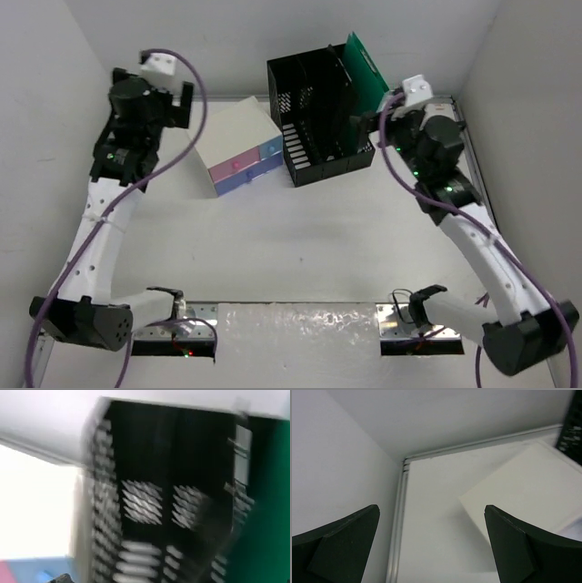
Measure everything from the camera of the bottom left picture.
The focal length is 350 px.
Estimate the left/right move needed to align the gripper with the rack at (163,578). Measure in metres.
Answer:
left by 0.030
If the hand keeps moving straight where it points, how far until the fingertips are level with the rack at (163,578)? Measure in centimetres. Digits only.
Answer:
23.1
